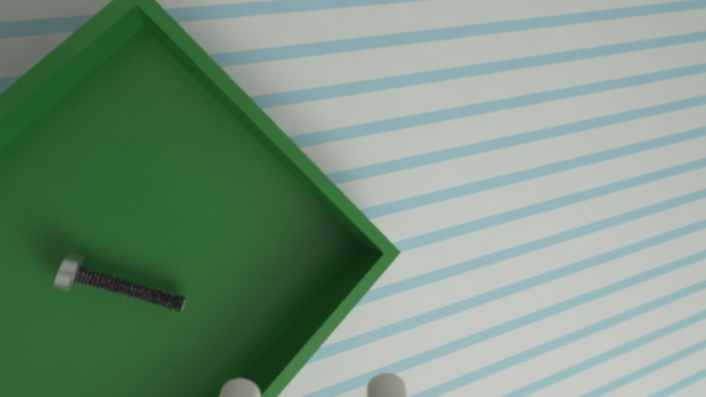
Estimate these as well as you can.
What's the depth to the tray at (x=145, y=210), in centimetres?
20.1 cm.
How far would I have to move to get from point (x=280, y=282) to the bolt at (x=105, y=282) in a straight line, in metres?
0.076 m.
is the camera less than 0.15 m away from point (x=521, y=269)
No.
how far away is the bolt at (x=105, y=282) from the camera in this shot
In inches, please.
7.4 in.
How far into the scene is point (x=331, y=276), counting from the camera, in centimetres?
23.3 cm.
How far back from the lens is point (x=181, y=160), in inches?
8.1 in.
